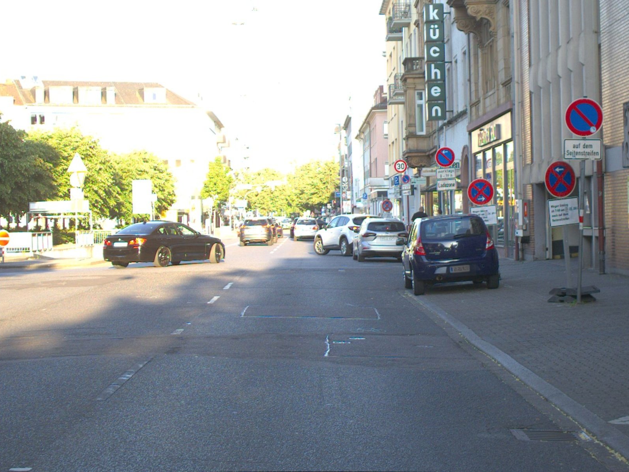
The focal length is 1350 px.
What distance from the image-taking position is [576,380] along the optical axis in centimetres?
1258

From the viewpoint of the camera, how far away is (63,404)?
1109 cm

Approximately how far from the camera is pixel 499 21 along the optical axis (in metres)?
42.5

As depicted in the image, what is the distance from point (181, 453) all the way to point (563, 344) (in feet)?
26.4

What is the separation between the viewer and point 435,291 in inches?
1031

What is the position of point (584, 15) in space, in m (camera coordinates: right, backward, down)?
(6.07, -30.24, -4.93)

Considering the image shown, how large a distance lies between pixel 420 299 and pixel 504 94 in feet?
64.7

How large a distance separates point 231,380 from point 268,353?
8.94ft

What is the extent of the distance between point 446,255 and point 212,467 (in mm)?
17958

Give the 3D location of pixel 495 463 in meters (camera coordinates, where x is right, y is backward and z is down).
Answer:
(1.17, -8.71, 1.46)

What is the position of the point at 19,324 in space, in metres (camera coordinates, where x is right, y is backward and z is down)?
(-4.50, -20.53, 1.34)

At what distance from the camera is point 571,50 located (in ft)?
104

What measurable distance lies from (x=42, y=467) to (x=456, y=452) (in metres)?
2.75

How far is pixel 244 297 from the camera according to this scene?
82.8ft

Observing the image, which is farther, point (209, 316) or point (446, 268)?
point (446, 268)

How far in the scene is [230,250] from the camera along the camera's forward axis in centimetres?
4511

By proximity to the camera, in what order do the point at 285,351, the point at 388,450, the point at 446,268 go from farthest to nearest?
the point at 446,268 > the point at 285,351 > the point at 388,450

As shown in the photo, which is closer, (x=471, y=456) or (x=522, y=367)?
(x=471, y=456)

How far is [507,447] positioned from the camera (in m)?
9.26

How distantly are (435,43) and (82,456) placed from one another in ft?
200

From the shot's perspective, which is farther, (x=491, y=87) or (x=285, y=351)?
(x=491, y=87)

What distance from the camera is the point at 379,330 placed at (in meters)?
18.7

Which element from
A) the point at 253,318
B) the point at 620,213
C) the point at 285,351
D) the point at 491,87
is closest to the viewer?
the point at 285,351
